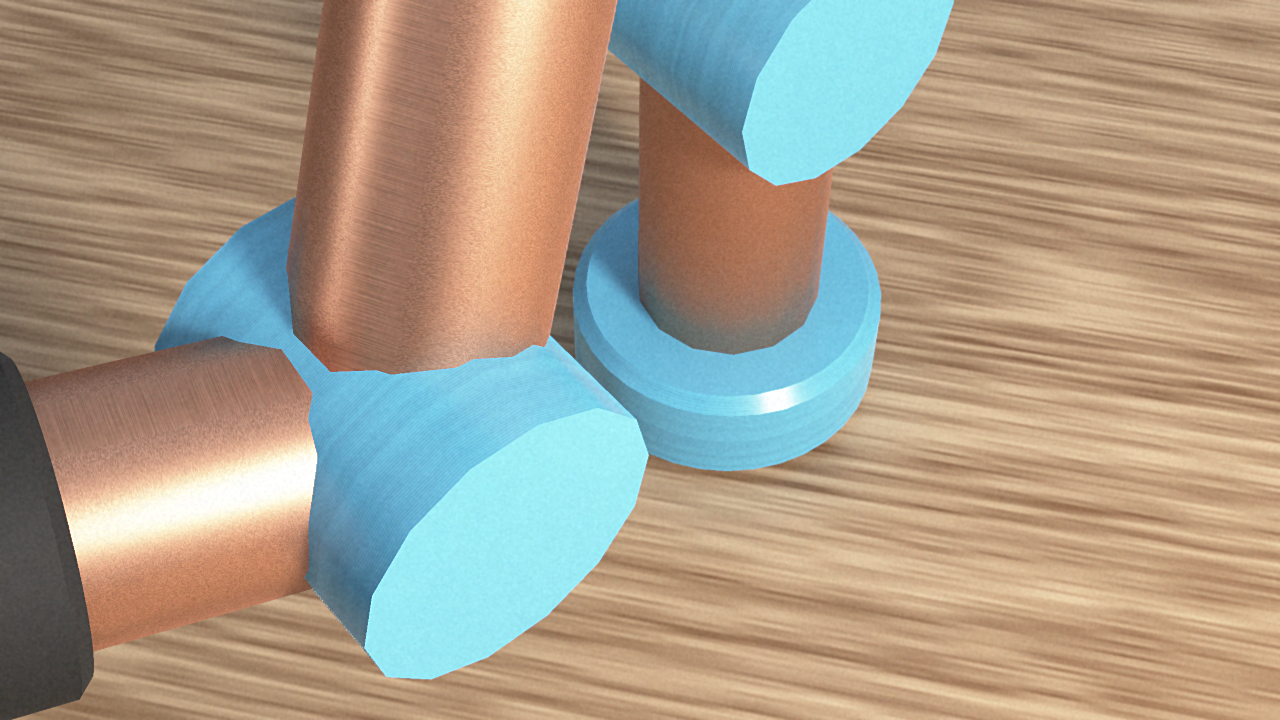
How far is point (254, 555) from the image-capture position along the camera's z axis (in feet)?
1.207

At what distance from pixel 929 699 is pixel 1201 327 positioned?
0.160 m

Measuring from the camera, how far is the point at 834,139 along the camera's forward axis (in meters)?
0.490

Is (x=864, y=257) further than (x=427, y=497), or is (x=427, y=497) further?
(x=864, y=257)

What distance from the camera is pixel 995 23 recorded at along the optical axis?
69.8 cm

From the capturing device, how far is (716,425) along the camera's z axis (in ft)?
1.838

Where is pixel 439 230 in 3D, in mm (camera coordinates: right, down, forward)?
(-36, -23, 356)

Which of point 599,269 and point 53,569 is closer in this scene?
point 53,569

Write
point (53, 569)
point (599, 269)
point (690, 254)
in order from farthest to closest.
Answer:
point (599, 269)
point (690, 254)
point (53, 569)

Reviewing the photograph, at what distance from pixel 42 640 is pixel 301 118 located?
1.141 feet

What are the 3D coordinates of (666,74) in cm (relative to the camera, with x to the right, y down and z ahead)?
(0.6, -6.8, 47.4)

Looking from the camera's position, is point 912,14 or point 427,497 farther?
point 912,14

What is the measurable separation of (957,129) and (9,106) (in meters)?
0.318

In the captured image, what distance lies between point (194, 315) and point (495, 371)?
63mm

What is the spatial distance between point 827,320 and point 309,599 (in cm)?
16.6

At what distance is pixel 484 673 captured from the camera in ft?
1.777

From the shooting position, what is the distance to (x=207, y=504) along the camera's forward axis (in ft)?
1.183

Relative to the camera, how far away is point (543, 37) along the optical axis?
345mm

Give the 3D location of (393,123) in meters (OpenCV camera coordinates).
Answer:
(-0.043, -0.041, 0.349)

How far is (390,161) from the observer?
0.352m

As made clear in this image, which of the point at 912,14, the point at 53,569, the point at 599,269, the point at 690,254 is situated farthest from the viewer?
the point at 599,269

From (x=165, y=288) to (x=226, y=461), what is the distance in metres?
0.274

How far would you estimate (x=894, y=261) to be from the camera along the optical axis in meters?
0.632
